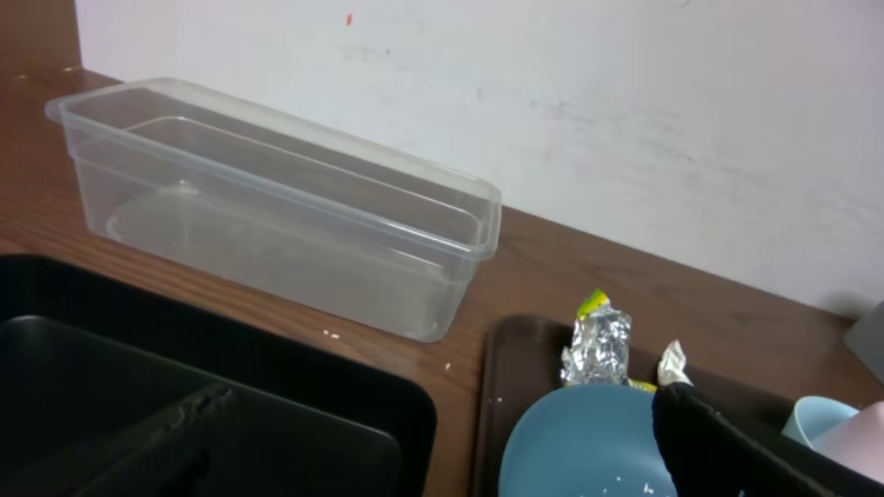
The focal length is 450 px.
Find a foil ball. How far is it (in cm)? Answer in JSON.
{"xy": [597, 345], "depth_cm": 34.2}
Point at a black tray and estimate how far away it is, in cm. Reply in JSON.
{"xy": [311, 445], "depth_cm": 25.6}
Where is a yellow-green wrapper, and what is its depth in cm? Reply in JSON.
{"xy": [593, 300], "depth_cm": 35.6}
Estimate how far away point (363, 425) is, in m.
0.275
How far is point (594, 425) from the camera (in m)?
0.287
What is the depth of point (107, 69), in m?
0.598
